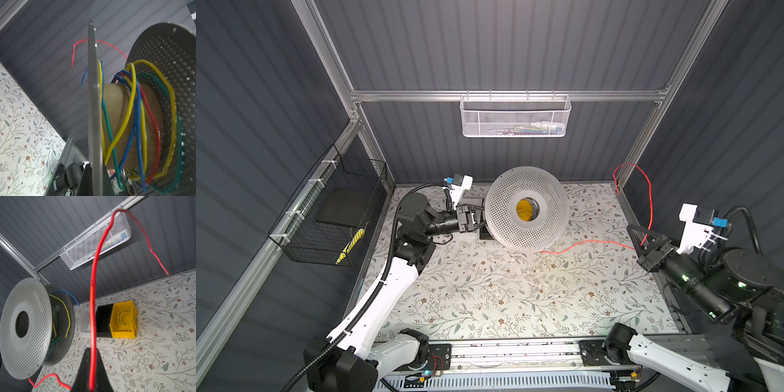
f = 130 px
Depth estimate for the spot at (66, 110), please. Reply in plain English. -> The depth is 79.5 cm.
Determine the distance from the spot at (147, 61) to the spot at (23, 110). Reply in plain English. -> Best guess: 65.9 cm.
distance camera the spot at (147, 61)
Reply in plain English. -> Around 11.7 cm.
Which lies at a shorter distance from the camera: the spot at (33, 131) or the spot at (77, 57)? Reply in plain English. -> Looks like the spot at (33, 131).
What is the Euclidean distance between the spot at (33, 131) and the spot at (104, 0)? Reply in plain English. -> My estimate is 69.9 cm.
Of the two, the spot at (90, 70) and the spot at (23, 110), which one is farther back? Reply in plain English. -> That's the spot at (23, 110).
